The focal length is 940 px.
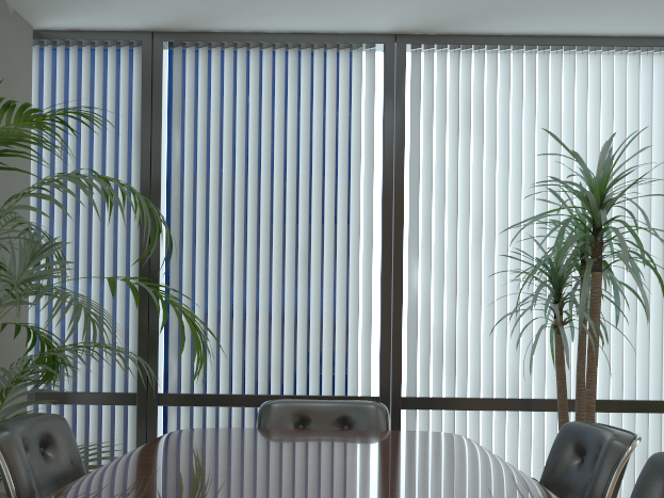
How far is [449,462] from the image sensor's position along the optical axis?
3.33 m

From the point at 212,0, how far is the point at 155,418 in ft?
8.25

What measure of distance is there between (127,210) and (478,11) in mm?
2479

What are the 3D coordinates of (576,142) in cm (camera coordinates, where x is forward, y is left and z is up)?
(604, -155, 67)

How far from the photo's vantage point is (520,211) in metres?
5.97

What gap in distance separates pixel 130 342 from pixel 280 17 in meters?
2.21

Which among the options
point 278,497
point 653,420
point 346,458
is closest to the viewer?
point 278,497

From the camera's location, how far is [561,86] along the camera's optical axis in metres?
6.03

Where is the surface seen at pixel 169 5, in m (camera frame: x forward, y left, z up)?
(5.49, 0.93, 1.39)

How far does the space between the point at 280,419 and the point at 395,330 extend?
1.49 meters

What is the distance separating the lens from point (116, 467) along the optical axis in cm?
310

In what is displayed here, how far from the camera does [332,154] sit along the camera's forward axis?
6.01 metres

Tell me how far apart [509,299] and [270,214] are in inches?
63.7

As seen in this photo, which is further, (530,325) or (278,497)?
(530,325)

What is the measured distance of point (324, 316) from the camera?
5.96m

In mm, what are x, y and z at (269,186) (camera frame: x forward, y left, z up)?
(5986, 398, 394)

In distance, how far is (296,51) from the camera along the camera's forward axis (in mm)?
6050

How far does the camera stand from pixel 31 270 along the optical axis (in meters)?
4.36

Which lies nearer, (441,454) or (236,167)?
(441,454)

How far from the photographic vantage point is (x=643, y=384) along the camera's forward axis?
232 inches

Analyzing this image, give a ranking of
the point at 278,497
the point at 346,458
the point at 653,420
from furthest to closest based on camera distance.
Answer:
the point at 653,420 > the point at 346,458 > the point at 278,497

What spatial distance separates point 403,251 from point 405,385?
2.82ft

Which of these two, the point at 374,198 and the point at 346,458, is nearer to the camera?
the point at 346,458
